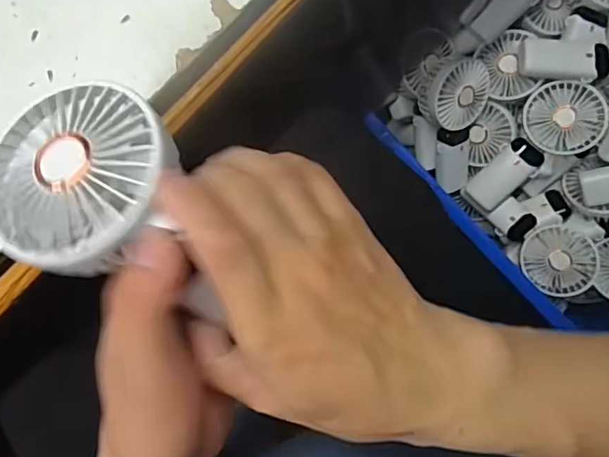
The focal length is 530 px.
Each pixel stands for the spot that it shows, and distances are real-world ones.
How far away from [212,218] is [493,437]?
155 mm

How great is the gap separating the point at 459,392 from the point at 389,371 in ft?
0.118

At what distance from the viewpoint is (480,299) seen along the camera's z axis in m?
0.681

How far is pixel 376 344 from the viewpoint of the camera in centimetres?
22.8

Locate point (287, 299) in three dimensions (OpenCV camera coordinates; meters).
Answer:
(-0.007, 0.027, 0.213)

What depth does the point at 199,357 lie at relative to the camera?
0.251 meters

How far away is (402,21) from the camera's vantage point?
710 mm

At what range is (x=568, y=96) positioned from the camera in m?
0.668

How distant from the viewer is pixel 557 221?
0.754 metres

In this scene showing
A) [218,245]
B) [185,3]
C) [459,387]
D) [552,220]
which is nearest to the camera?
[218,245]

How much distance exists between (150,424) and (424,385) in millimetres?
113

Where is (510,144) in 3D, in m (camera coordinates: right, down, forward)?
(0.263, -0.112, 0.703)

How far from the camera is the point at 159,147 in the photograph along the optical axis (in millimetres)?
226

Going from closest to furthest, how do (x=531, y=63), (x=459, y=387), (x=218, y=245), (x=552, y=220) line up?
(x=218, y=245), (x=459, y=387), (x=531, y=63), (x=552, y=220)

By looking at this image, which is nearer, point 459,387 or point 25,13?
point 459,387

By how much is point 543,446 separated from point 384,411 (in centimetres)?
7.8

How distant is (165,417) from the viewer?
222 mm

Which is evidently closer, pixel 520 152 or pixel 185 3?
pixel 185 3

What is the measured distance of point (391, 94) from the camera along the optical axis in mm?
699

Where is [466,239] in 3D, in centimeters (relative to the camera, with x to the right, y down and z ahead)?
(19.5, 1.0, 67.6)

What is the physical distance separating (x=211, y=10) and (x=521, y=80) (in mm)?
512

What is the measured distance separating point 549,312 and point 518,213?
0.129 m

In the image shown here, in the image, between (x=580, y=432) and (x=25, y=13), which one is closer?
(x=580, y=432)
